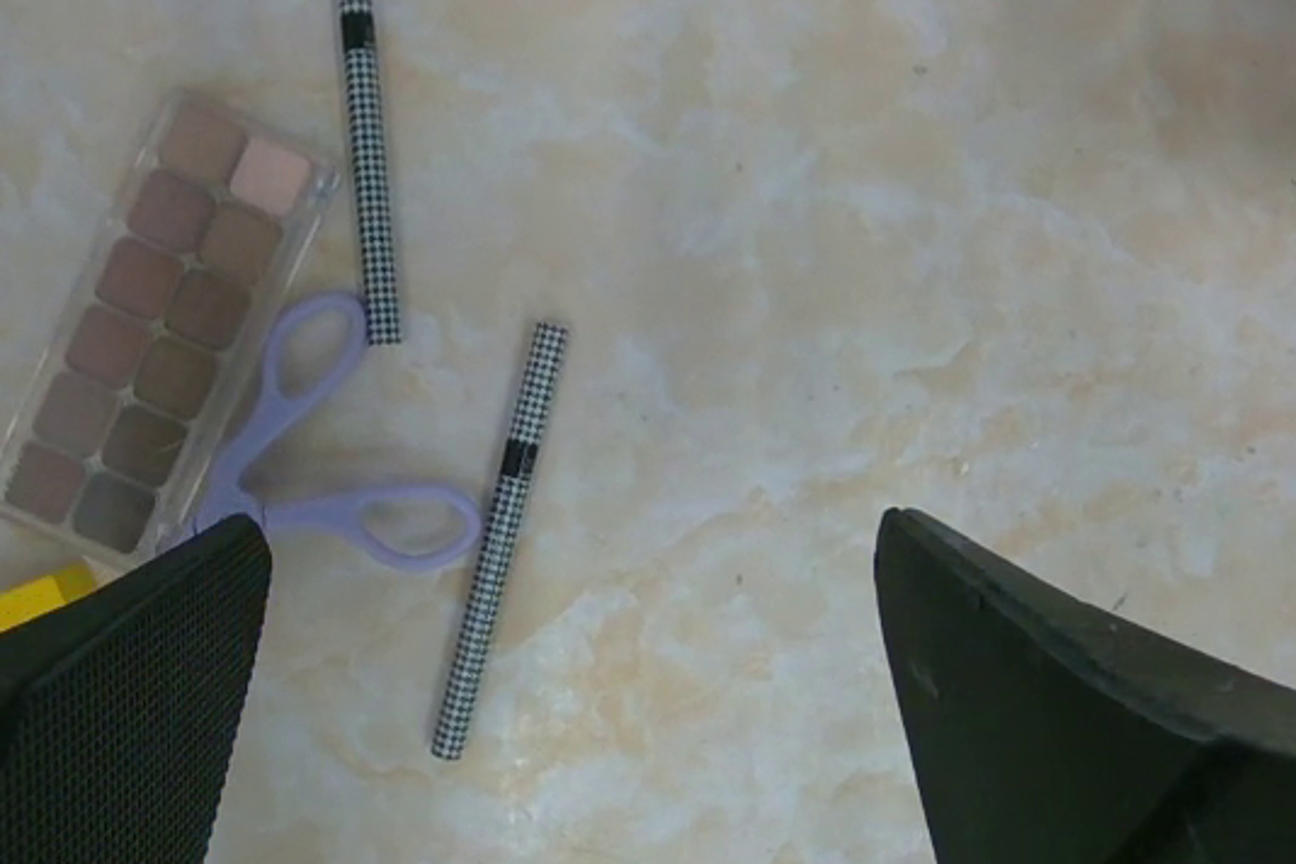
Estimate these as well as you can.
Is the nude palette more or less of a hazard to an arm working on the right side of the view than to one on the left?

less

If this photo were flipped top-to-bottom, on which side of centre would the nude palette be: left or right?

left

